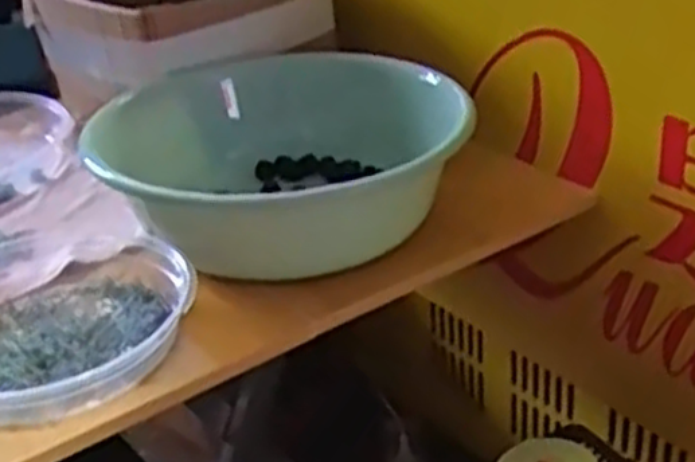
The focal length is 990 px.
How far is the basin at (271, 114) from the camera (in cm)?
93.3
